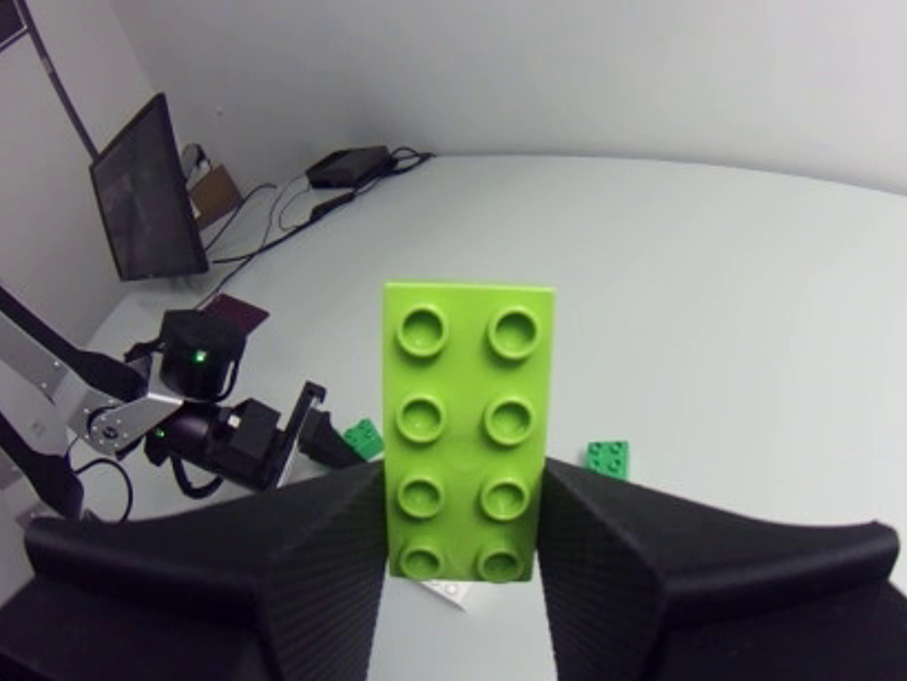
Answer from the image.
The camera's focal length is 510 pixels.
For the lime brick seen at (x=470, y=434), the width is 0.03 m.
Judging by eye, the lime brick seen at (x=470, y=434) is 0.10 m from the camera.
